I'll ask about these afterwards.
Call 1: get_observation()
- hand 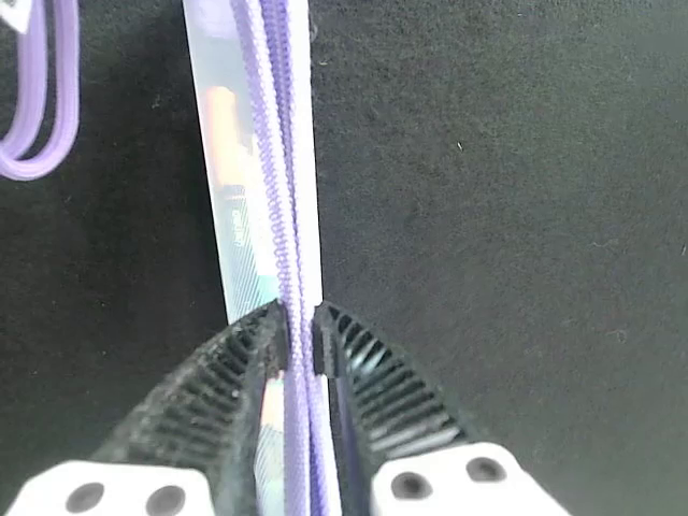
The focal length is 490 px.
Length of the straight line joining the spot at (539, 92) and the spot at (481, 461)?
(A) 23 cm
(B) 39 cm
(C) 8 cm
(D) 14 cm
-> A
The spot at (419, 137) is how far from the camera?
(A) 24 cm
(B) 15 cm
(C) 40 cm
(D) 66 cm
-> A
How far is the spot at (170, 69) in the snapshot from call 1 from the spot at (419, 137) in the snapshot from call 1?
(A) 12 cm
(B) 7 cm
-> A
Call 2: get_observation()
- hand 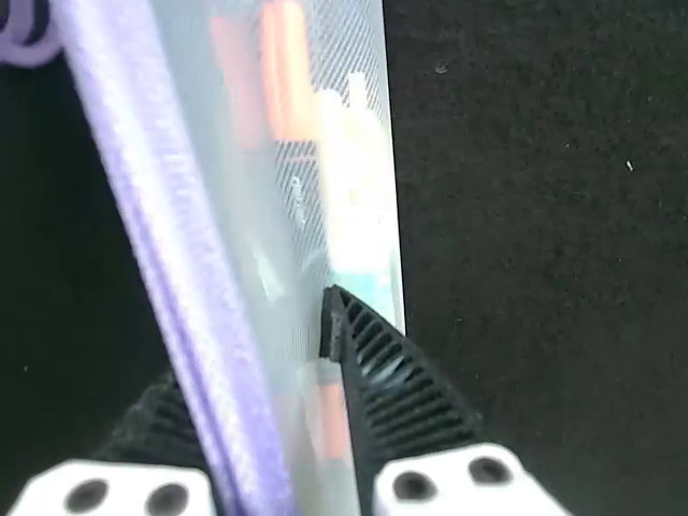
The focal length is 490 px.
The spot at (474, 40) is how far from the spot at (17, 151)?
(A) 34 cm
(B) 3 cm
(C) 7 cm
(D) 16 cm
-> D
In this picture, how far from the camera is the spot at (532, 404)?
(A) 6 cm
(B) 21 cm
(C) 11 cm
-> B
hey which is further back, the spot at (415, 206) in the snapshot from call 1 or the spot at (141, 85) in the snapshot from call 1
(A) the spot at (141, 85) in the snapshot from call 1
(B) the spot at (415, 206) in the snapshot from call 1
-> B
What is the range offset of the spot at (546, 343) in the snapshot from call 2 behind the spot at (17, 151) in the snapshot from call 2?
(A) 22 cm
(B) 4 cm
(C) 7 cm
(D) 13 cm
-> B
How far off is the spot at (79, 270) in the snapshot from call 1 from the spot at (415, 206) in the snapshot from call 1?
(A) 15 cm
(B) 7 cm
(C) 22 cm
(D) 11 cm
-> A
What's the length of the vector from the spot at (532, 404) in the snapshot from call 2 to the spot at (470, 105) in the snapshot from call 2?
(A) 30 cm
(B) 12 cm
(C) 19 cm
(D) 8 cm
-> B
